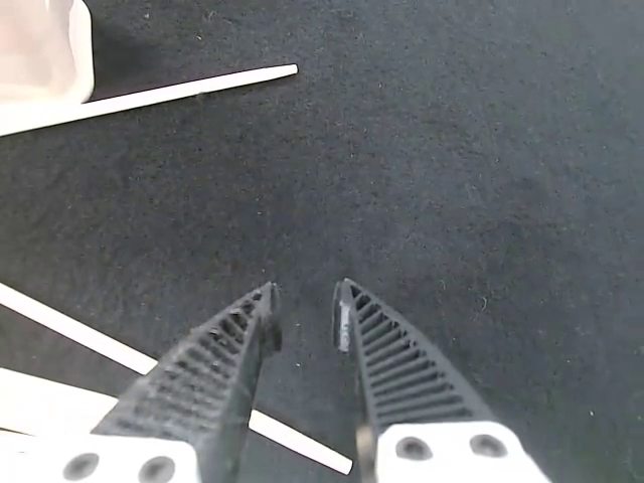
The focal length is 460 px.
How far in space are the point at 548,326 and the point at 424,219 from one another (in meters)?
0.067

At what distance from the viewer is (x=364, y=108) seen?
21.6 centimetres

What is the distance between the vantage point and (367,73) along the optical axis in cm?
22.2

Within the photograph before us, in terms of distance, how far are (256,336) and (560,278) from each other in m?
0.148

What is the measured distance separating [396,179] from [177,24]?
5.06 inches

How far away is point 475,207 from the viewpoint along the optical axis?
204 mm

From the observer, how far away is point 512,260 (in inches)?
7.78

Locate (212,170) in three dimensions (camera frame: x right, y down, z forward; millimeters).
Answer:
(-44, -28, 196)

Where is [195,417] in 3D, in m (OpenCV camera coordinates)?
(-0.022, 0.033, 0.084)

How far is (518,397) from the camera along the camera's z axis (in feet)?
0.584

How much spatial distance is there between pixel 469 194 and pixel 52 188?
177 mm

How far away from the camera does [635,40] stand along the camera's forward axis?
0.251 meters

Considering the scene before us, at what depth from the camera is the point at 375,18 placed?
0.234 m

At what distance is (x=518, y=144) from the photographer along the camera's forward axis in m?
0.218

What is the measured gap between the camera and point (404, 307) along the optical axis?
185 millimetres

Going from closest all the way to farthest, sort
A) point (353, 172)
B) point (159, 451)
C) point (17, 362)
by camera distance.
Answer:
point (159, 451) < point (17, 362) < point (353, 172)

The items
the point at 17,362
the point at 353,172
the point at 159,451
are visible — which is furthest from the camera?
the point at 353,172

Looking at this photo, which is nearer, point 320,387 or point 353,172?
point 320,387

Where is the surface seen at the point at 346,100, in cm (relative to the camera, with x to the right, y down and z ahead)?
(1.4, -6.4, 21.6)

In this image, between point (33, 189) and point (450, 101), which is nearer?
point (33, 189)

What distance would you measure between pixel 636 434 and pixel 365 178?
0.487 ft

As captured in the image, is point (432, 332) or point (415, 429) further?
point (432, 332)

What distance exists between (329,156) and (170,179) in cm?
6.9
